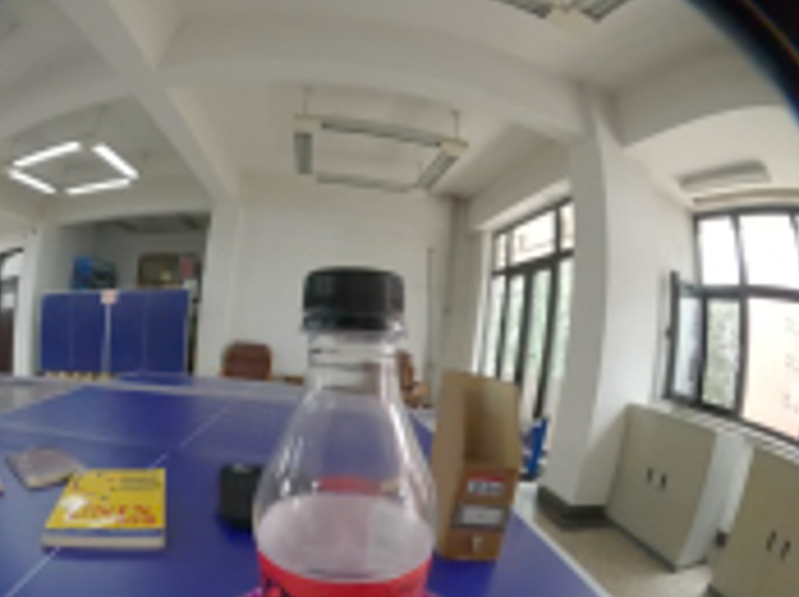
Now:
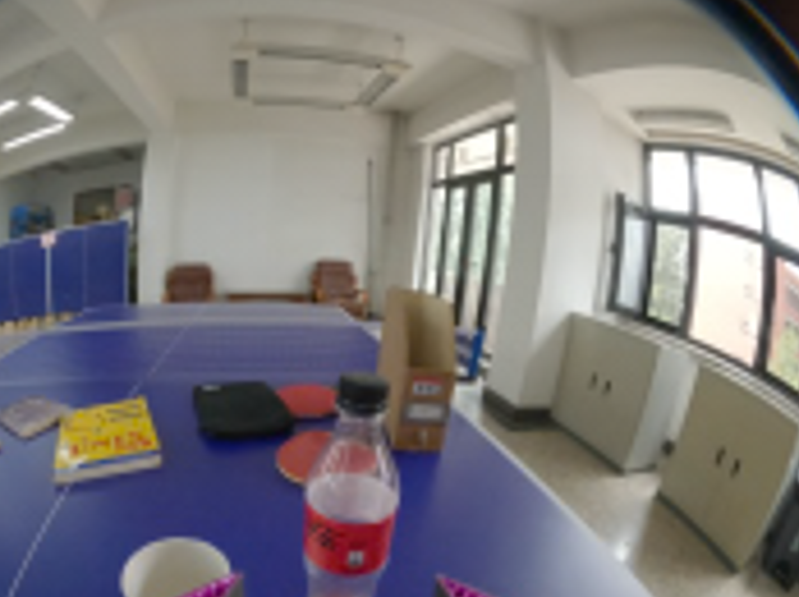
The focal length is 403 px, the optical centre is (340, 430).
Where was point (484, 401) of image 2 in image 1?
[539, 501]
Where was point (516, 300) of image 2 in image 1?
[575, 393]
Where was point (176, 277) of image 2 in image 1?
[235, 355]
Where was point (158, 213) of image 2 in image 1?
[220, 286]
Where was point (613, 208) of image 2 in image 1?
[667, 289]
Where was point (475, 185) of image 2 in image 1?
[534, 274]
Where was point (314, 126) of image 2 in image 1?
[376, 209]
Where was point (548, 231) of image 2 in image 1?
[607, 318]
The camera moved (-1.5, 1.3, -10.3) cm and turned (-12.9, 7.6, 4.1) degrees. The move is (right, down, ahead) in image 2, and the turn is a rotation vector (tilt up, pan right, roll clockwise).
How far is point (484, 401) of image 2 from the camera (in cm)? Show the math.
Match in image 1: (539, 501)
Lens distortion: too large to triangulate
Depth by eye: about 342.4 cm
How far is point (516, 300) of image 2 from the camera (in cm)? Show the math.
Match in image 1: (575, 393)
Lens distortion: too large to triangulate
Depth by eye: about 283.6 cm
